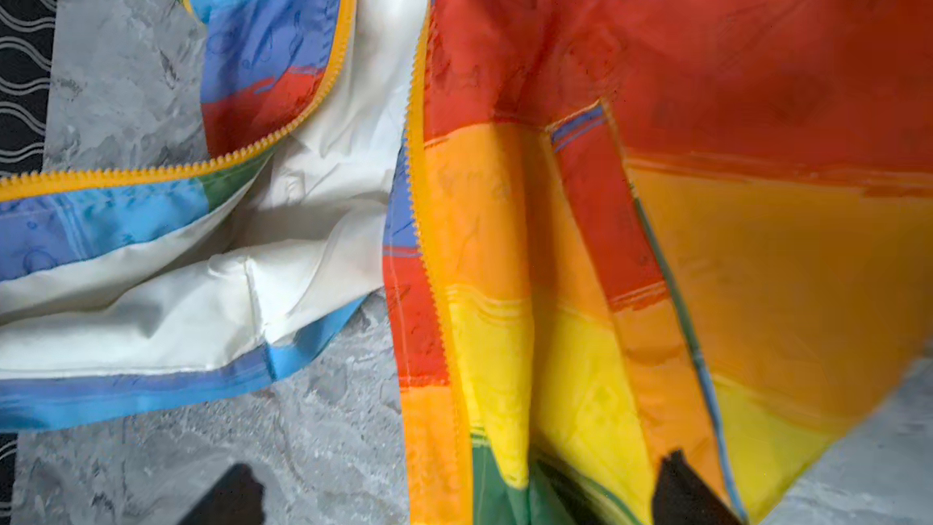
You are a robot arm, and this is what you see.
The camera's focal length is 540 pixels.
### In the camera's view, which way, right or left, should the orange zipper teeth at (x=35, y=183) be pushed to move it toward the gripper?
Right.

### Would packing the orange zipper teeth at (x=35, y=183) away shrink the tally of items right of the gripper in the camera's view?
No.

